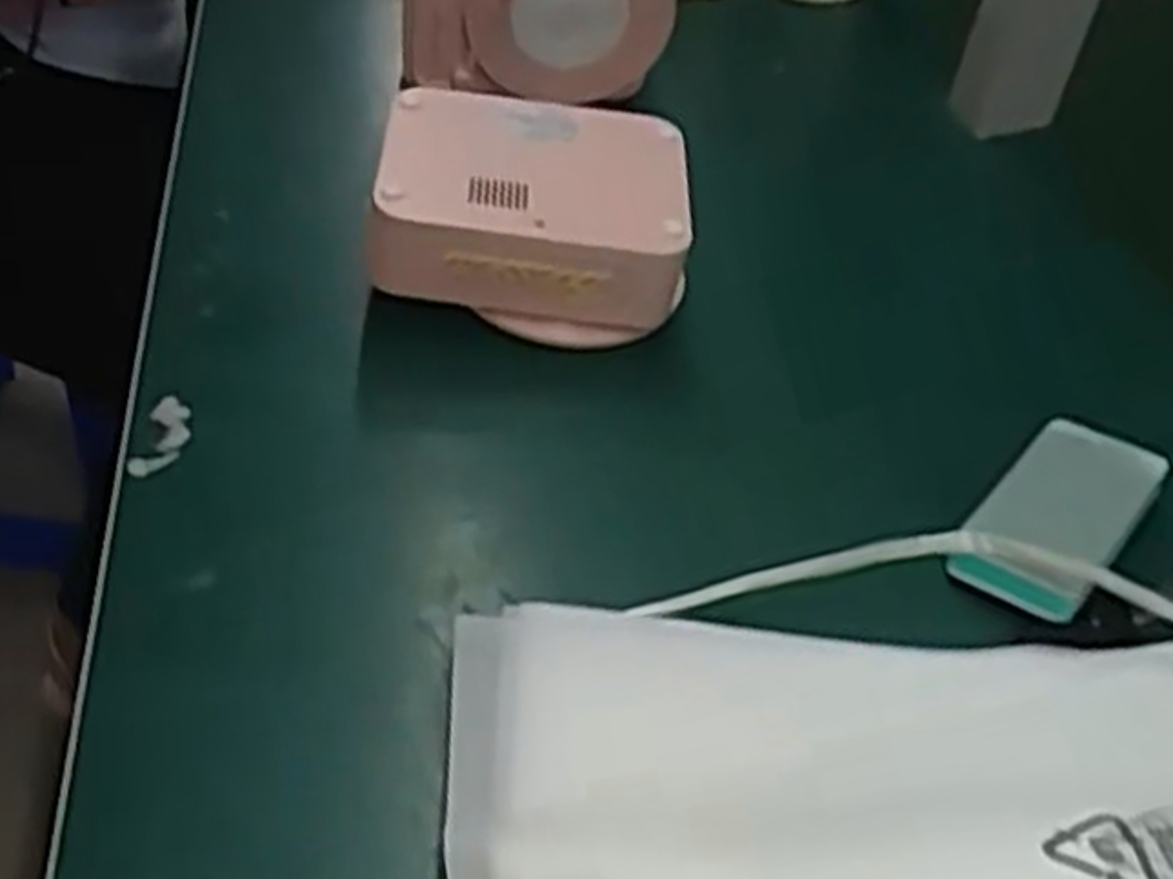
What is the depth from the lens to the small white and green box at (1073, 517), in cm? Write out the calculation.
Opposite edges: (1117, 437), (1001, 602)
Actual span across the line of sight ≈ 7.0 cm
Span in pixels = √((1117 - 1001)² + (602 - 437)²) = 202 px
Focal length ≈ 1370 px
Distance = focal length × actual span / span in pixels = 1370 × 7.0 / 202 = 47.5 cm
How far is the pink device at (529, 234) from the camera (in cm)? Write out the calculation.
Opposite edges: (366, 218), (691, 218)
Actual span across the line of sight ≈ 14.0 cm
Span in pixels = 691 - 366 = 325 px
Distance = focal length × actual span / span in pixels = 1370 × 14.0 / 325 = 59.0 cm
